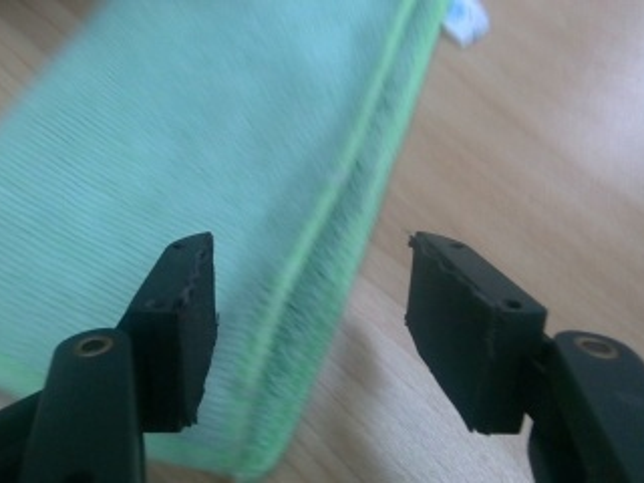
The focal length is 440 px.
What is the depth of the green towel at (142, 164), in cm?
15.9
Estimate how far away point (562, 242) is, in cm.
15.0
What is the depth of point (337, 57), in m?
0.179
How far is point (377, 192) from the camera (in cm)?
15.4
